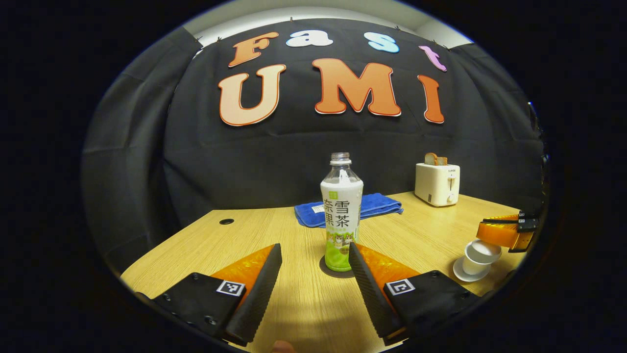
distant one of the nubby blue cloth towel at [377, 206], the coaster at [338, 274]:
The nubby blue cloth towel
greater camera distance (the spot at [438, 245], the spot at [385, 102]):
The spot at [385, 102]
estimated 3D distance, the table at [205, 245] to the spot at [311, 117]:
60.9cm
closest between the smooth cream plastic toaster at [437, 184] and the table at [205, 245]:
The table
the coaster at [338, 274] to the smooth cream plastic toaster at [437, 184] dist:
50.7cm
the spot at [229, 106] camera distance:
56.8cm
